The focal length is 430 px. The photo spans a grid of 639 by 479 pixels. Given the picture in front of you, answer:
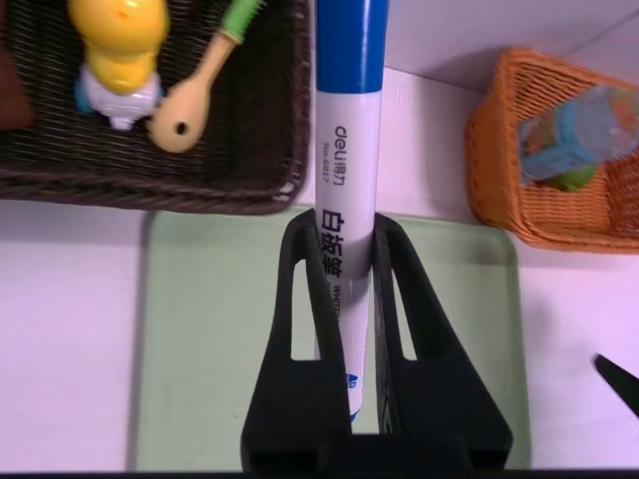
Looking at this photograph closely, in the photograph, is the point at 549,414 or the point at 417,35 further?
the point at 549,414

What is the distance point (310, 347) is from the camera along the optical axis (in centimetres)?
37.4

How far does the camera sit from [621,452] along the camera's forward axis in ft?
1.72

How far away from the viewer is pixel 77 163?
314mm

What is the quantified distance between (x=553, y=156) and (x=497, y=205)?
0.07 m

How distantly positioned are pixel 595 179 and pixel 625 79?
0.449ft

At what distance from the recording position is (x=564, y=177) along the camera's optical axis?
1.581 ft

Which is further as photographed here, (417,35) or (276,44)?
(417,35)

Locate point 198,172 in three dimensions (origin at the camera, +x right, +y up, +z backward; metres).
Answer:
(-0.101, 0.055, -0.352)

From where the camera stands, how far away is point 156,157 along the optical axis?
0.34m

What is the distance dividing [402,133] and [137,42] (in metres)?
0.29

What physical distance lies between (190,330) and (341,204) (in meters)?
0.26

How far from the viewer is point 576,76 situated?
0.46 meters

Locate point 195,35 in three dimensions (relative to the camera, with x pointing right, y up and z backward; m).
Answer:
(-0.107, 0.176, -0.365)

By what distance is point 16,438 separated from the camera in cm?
28.0

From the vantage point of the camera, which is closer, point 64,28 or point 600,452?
point 64,28

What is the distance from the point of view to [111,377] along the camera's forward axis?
1.014 ft

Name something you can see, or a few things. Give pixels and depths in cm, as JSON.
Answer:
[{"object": "marker", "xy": [348, 153], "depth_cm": 10.7}]
